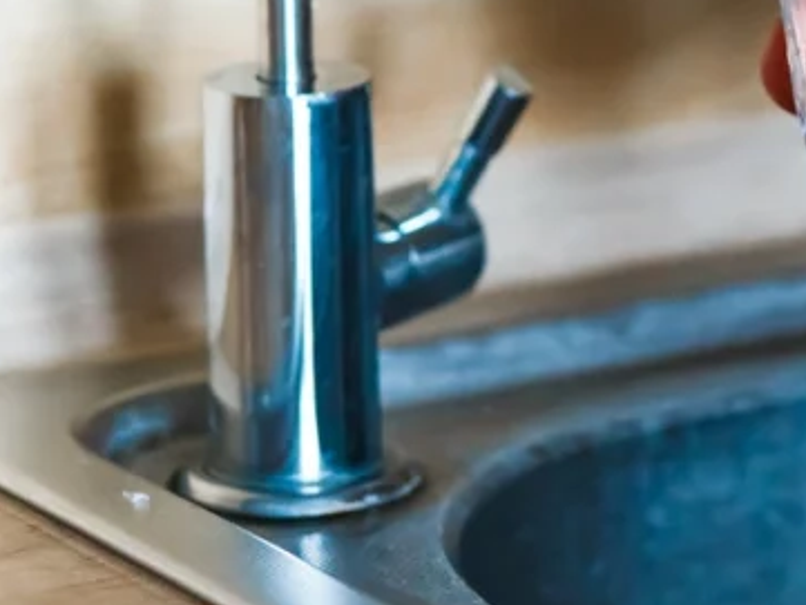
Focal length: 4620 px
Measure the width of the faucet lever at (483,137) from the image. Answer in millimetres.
8 millimetres

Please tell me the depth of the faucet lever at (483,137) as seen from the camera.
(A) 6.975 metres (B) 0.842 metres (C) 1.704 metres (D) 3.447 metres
B

